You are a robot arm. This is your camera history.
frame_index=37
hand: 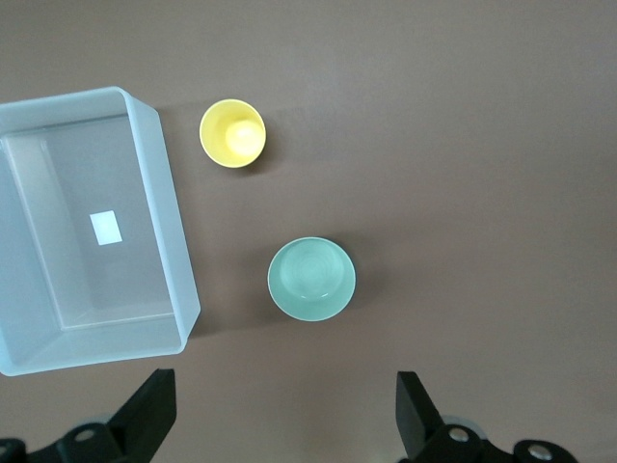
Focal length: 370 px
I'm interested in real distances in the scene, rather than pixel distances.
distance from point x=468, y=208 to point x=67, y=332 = 626 mm
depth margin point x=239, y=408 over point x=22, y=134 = 90 mm
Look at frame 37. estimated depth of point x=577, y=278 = 551 mm
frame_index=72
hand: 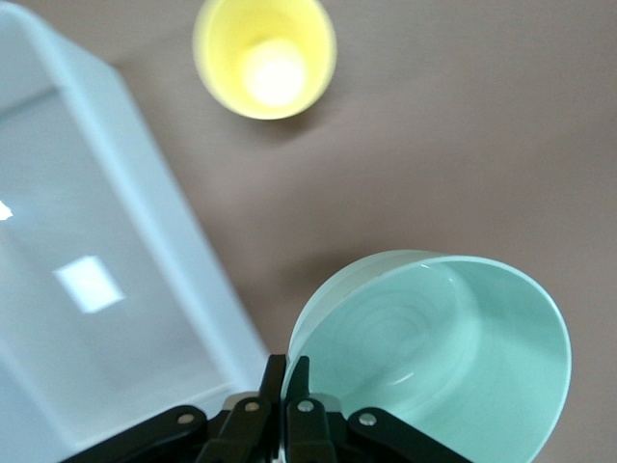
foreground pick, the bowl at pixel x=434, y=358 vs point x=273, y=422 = point x=273, y=422
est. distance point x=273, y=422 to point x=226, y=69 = 229 mm
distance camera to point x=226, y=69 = 260 mm
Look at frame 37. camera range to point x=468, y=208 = 529 mm
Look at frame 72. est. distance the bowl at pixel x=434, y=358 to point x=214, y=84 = 199 mm
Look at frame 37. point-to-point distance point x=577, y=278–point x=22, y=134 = 820 mm
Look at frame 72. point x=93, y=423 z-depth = 367 mm
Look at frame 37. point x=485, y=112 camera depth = 502 mm
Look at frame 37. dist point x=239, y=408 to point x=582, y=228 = 588 mm
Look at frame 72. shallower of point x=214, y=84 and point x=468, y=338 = point x=468, y=338
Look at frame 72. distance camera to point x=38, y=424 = 356 mm
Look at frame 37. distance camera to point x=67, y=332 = 568 mm
